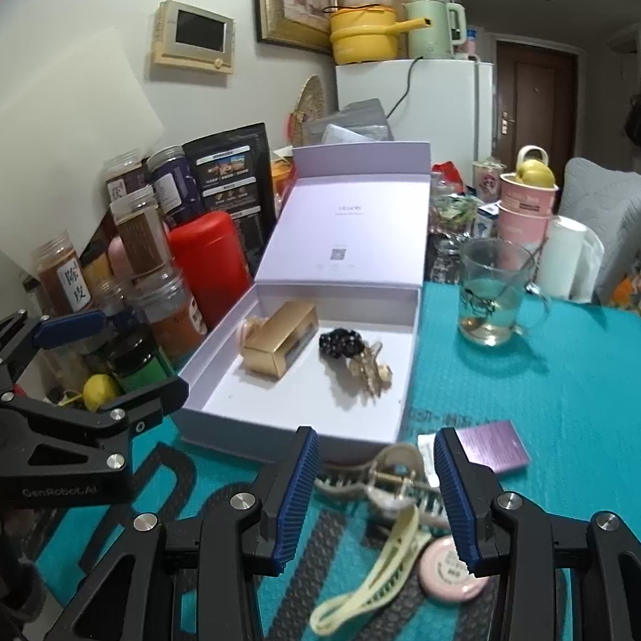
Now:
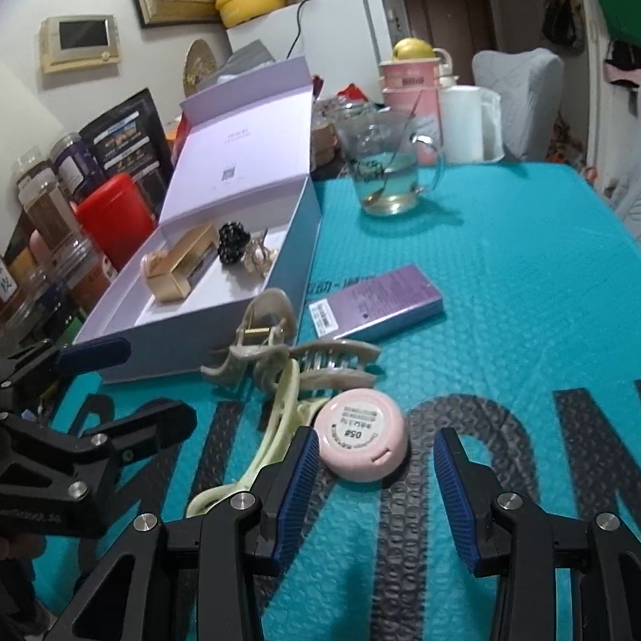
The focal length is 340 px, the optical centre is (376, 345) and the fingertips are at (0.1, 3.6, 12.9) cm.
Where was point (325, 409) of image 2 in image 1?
[432, 547]
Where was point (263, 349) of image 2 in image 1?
[395, 499]
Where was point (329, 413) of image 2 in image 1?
[436, 552]
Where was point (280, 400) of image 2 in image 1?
[397, 535]
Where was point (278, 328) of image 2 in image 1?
[409, 480]
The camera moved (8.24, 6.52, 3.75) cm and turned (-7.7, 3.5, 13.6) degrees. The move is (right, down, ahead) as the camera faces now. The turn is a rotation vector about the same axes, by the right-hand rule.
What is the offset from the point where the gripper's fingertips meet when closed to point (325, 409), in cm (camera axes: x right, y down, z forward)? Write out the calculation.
Same point in image 1: (432, 547)
Lens distortion: too large to triangulate
Depth ≈ 17.9 cm
Right of the camera = (x - centre x) × depth / focal length = (325 - 376) × 17.9 / 340 = -2.7 cm
Down from the camera = (y - centre y) × depth / focal length = (409 - 345) × 17.9 / 340 = 3.4 cm
Offset = (right, down, depth) - fingertips = (-2.7, 3.4, 17.9) - (0.1, 3.6, 12.9) = (-2.8, -0.2, 5.0) cm
Between the fingers? no
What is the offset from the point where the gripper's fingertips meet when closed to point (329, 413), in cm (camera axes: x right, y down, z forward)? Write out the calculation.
Same point in image 1: (436, 552)
Lens distortion: too large to triangulate
Depth ≈ 17.8 cm
Right of the camera = (x - centre x) × depth / focal length = (329 - 376) × 17.8 / 340 = -2.5 cm
Down from the camera = (y - centre y) × depth / focal length = (413 - 345) × 17.8 / 340 = 3.6 cm
Offset = (right, down, depth) - fingertips = (-2.5, 3.6, 17.8) - (0.1, 3.6, 12.9) = (-2.6, 0.0, 4.9) cm
Between the fingers? no
